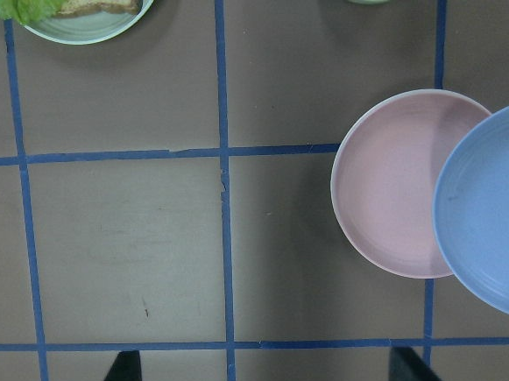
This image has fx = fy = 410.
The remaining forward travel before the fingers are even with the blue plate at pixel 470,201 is 26 cm.
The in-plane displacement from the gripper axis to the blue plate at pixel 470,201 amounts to 23 cm right and 4 cm up.
